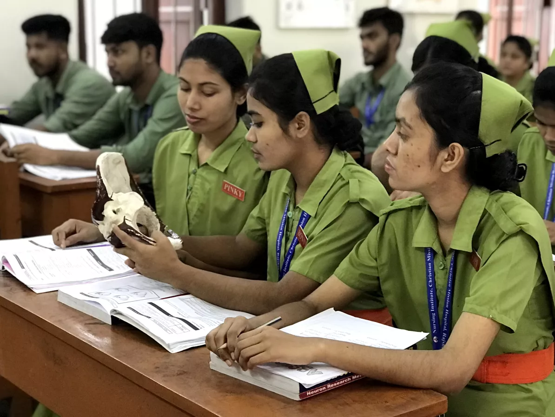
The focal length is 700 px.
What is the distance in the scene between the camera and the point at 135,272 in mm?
1703

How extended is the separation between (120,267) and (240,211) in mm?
456

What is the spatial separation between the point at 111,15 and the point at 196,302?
360 centimetres

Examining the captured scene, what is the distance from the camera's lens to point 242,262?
1932mm

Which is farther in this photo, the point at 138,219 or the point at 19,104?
the point at 19,104

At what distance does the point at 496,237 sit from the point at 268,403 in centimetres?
52

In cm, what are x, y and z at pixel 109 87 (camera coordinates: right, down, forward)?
(-99, -72, 414)

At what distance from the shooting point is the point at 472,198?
4.35 feet

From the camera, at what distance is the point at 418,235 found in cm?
139

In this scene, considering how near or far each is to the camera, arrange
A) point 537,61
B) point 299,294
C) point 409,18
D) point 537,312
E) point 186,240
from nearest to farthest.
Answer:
point 537,312 → point 299,294 → point 186,240 → point 409,18 → point 537,61

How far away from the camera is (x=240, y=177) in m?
2.07

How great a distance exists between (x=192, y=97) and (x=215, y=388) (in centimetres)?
108

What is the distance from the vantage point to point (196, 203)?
212cm

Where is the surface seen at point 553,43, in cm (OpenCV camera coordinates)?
(269, -161, 682)

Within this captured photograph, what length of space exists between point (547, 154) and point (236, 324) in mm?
1469

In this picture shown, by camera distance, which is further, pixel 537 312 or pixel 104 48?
pixel 104 48

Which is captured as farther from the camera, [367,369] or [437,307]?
[437,307]

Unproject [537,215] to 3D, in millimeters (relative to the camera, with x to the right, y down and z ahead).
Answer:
(477, 12, 1287)

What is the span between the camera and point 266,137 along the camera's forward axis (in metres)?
1.70

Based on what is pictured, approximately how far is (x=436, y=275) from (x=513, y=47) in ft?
16.2

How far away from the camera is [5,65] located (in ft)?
14.3

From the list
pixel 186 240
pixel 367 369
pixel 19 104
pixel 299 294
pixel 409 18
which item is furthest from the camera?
pixel 409 18

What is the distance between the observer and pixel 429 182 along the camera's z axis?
133 cm
